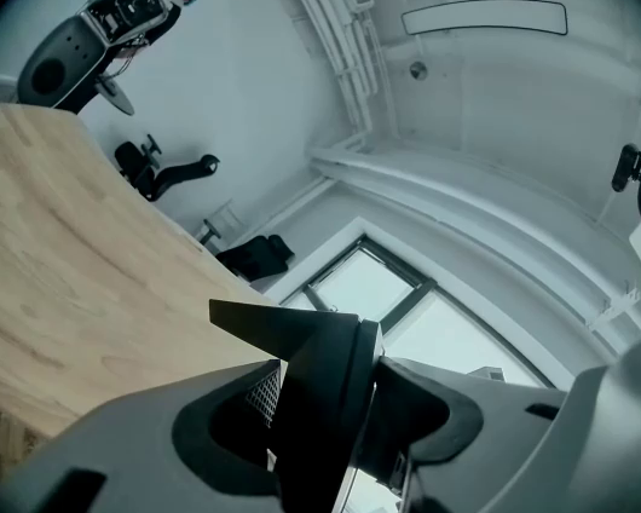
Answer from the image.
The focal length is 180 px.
the surface at (299, 238) depth estimate - 2.01 m
depth at the surface at (317, 286) - 1.93 m
nearer to lens (the surface at (445, 200) / the surface at (229, 201)) - the surface at (445, 200)
distance from camera to the surface at (219, 241) - 2.04 m
camera-to-surface at (404, 252) distance - 1.54 m
measured depth of the surface at (265, 265) - 1.67 m
